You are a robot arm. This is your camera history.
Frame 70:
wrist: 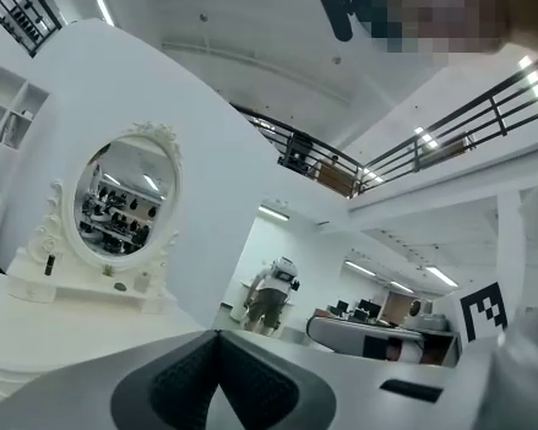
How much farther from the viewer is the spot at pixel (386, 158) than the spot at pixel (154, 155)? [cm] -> 262.7
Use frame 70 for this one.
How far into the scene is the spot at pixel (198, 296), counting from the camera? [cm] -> 107.2
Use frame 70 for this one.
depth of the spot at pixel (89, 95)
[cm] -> 77.8
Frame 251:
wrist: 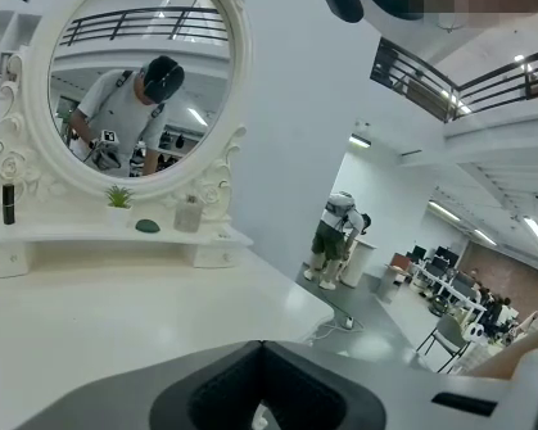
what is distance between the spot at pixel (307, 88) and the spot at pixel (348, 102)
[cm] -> 20.4
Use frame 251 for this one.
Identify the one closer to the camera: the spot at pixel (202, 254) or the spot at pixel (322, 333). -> spot at pixel (202, 254)
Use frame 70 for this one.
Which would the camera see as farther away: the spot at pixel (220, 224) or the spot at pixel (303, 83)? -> spot at pixel (303, 83)
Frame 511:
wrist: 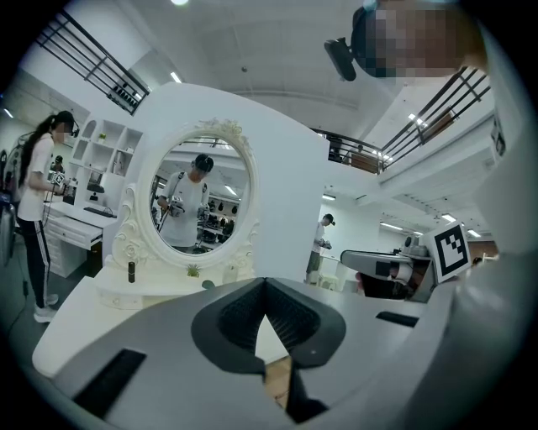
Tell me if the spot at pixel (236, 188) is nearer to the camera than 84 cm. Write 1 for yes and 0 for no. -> 1
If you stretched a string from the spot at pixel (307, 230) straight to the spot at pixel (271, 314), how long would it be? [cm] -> 90.0
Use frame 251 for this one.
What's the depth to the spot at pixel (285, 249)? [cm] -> 91.1
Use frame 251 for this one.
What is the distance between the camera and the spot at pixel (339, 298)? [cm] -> 263.8
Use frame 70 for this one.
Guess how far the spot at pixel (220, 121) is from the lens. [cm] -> 134.5
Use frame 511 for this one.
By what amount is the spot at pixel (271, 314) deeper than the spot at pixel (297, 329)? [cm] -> 2.6
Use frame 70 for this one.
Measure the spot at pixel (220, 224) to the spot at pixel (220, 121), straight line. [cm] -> 80.6
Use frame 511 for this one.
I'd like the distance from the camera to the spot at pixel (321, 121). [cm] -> 398.4
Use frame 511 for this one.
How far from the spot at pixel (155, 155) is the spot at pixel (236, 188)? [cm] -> 39.6
